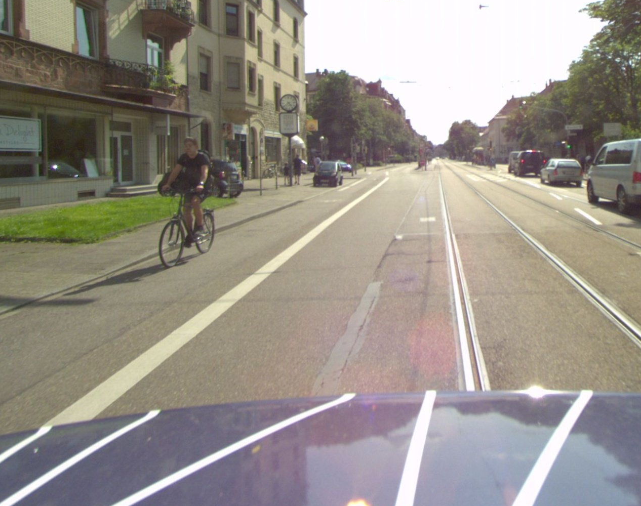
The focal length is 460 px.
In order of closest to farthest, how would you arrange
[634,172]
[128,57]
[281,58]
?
[634,172] → [128,57] → [281,58]

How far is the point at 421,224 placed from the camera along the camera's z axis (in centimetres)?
1107

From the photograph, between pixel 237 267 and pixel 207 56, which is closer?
pixel 237 267

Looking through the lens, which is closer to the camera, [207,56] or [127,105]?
[127,105]

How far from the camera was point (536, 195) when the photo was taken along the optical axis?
55.5 feet

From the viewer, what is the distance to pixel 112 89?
18.7m

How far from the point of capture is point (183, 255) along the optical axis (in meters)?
8.24

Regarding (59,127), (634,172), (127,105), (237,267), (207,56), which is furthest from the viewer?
(207,56)

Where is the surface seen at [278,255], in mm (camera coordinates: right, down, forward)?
(-635, 14, 8848)

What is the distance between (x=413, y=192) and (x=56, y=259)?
50.1 ft

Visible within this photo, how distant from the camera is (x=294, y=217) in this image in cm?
1430

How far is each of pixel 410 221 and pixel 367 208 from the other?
147 inches

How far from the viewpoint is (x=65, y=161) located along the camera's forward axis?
18.6m

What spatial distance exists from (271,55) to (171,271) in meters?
30.1

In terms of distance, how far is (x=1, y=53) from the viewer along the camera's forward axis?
584 inches

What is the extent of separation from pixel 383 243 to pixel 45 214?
10.6 m

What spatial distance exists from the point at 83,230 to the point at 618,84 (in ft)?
152

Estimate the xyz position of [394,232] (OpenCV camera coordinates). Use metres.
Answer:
(1.74, -0.45, 10.40)

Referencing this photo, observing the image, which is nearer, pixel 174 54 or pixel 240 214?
pixel 240 214

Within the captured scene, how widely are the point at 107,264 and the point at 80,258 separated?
2.79 ft

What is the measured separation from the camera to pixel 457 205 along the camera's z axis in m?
14.8

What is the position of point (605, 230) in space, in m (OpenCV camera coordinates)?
(6.08, -0.36, 8.88)

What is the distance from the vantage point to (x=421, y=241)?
9.12 metres
